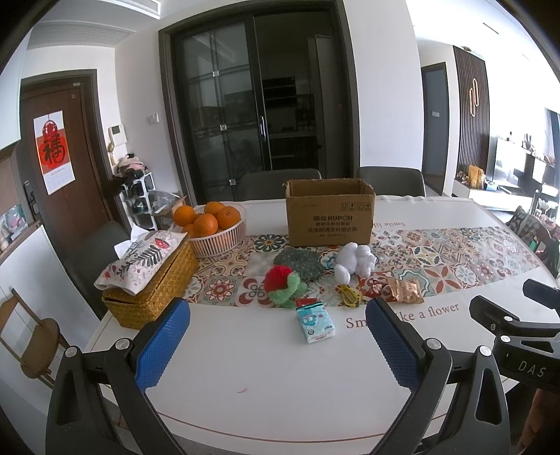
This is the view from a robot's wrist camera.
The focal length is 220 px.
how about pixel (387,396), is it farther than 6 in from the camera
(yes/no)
Yes
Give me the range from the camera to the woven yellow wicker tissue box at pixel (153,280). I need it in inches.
Somewhere near 15.7 in.
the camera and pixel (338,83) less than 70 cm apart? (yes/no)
No
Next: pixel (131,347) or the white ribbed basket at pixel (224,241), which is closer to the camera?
Pixel (131,347) is the nearer one.
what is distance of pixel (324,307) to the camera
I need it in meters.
I'd estimate 0.388 m.
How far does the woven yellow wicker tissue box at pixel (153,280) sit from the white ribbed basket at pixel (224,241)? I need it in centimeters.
Best guess: 24.5 cm.
